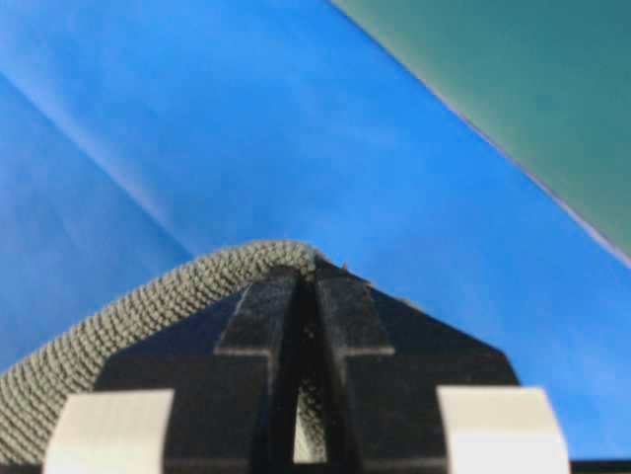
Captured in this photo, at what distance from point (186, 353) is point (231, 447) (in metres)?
0.03

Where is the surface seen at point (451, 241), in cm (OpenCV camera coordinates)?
(7.1, -0.3, 32.4)

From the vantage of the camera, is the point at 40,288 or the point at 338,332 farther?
the point at 40,288

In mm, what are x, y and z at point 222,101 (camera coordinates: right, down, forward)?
(-46, -75, 333)

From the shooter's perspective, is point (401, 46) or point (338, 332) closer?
point (338, 332)

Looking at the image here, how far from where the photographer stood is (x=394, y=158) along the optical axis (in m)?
0.33

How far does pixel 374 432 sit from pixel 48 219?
0.28 metres

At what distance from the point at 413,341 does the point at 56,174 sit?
268 millimetres

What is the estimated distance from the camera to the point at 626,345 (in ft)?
1.04

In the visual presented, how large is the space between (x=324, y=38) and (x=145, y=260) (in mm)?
153

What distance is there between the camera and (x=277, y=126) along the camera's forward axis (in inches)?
13.08

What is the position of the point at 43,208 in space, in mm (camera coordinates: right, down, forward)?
(-133, -19, 318)

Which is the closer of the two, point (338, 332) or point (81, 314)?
point (338, 332)

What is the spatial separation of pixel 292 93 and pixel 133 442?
0.919 ft

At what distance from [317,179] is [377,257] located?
0.164 ft

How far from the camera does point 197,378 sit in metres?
0.09

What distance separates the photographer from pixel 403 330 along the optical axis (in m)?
0.11

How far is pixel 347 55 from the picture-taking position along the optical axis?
34.6cm

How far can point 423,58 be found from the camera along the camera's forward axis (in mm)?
345

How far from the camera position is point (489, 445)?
79 millimetres

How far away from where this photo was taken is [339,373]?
3.64 inches
